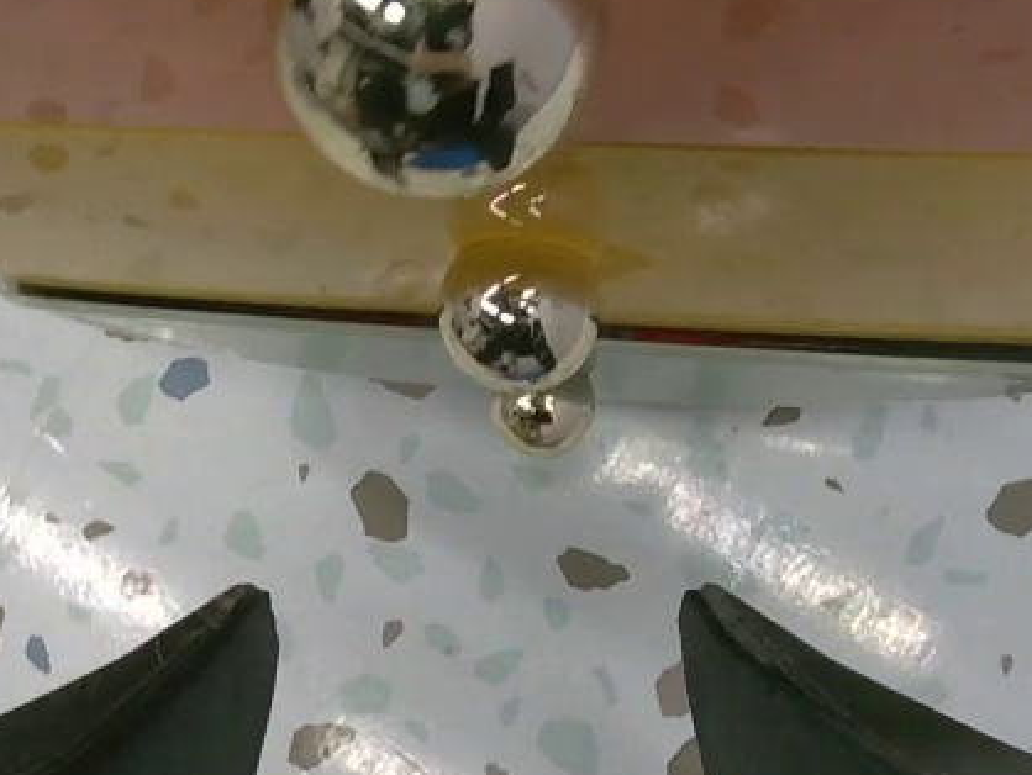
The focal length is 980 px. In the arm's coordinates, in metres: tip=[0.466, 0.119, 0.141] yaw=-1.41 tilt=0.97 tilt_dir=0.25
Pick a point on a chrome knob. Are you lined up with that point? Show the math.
Chrome knob: at (433, 70)
Where the gripper would land if lowered straight down: (537, 595)
Offset right in the picture ≈ 0.011 m (measured in the arm's xy plane; from this camera angle, the point appears left of the landing spot)
Offset up in the picture ≈ 0.036 m
Picture right, in the arm's axes = (cos(yaw), sin(yaw)) = (cos(-1.41), sin(-1.41)) = (0.160, -0.987)
Picture up, in the arm's axes = (-sin(yaw), cos(yaw)) = (0.987, 0.160)
Move = offset right × picture right + offset up × picture up = 0.011 × (0.160, -0.987) + 0.036 × (0.987, 0.160) = (0.037, -0.005) m
Goal = tip + move = (0.466, 0.119) + (0.037, -0.005) = (0.503, 0.114) m
Distance to move = √(0.037² + (-0.005)²) = 0.037 m
Lined up (within 0.02 m)? 0.037 ≥ 0.02, so no
